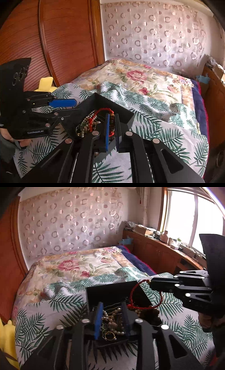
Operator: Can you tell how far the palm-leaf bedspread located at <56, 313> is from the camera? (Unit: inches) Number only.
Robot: 7.1
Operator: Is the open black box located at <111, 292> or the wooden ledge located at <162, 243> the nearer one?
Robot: open black box
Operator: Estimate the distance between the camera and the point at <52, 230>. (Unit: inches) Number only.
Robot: 46.0
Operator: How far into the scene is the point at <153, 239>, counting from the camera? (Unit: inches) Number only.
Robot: 49.8
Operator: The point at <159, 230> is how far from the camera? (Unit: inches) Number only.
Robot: 54.4
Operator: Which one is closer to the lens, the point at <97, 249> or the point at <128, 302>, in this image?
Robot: point at <128, 302>
